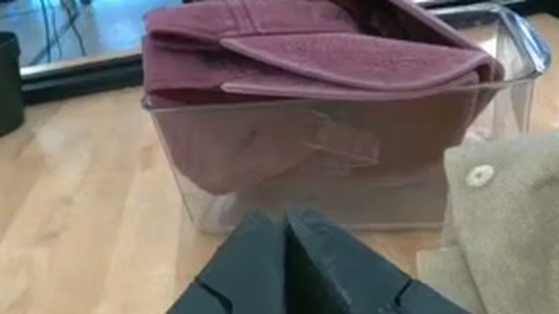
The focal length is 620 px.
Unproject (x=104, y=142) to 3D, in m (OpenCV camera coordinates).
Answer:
(-0.178, -0.015, 0.614)

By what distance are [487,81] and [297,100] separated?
0.114 meters

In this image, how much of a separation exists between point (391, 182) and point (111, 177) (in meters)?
0.254

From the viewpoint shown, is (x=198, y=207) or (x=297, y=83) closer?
(x=297, y=83)

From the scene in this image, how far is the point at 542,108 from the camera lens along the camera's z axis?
543 millimetres

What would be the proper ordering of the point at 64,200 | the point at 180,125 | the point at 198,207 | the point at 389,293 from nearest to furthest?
the point at 389,293 < the point at 180,125 < the point at 198,207 < the point at 64,200

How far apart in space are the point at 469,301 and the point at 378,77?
0.523 ft

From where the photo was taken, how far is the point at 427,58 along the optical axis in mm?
347

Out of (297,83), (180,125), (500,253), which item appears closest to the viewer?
(500,253)

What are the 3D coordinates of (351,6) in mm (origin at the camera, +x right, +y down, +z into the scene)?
(45, -97, 399)

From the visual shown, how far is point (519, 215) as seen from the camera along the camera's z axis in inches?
7.79

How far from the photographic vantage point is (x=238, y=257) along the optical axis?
8.4 centimetres

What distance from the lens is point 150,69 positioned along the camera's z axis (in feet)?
1.161

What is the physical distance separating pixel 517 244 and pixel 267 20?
210 mm

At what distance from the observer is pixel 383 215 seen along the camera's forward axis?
425mm

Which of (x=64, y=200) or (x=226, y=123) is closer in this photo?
(x=226, y=123)

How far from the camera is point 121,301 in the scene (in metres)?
0.391

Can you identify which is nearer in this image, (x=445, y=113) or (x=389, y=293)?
(x=389, y=293)

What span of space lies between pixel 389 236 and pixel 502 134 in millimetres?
94

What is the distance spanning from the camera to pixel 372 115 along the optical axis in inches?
14.55

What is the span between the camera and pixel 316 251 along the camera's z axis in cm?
8.6

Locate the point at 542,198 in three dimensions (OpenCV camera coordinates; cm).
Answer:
(7.9, 1.2, 19.7)

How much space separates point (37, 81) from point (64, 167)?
257mm
